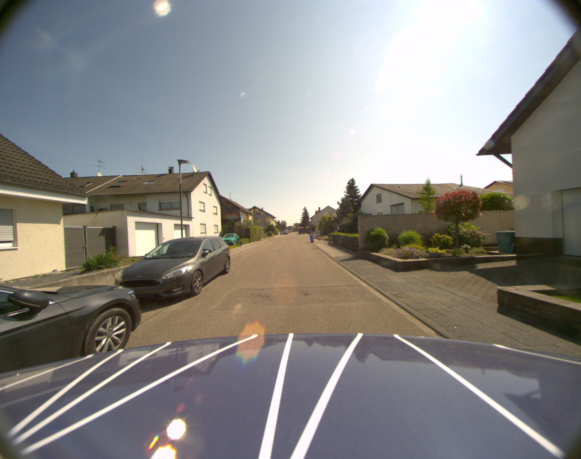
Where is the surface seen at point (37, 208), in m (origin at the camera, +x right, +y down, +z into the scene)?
(-9.07, -0.82, 7.26)

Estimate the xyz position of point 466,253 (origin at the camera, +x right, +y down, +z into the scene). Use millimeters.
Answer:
(6996, 857, 8151)

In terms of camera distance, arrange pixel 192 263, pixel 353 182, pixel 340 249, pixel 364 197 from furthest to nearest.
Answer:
pixel 353 182
pixel 364 197
pixel 340 249
pixel 192 263

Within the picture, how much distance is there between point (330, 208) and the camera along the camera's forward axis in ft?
260

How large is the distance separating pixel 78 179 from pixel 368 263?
125ft

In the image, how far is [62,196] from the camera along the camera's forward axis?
747cm

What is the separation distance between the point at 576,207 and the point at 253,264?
11.7 meters

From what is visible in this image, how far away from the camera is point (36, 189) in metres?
6.85

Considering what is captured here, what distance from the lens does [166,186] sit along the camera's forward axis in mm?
24439

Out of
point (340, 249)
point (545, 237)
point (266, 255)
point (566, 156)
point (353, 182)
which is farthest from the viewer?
point (353, 182)

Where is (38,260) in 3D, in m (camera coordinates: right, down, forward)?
(-8.99, 1.00, 7.26)

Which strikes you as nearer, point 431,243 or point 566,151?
point 566,151

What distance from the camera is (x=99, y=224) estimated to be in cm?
1055

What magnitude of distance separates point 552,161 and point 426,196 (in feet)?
42.1

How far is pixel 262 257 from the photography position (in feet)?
41.8

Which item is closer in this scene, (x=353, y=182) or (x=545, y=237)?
(x=545, y=237)

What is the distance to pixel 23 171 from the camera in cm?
724

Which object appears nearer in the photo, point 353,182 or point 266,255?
point 266,255

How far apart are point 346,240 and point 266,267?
6327 millimetres

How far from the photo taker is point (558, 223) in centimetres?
664

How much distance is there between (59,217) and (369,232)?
13.4m

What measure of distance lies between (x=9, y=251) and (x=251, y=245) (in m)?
17.6

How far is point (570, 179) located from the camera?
6.13 m
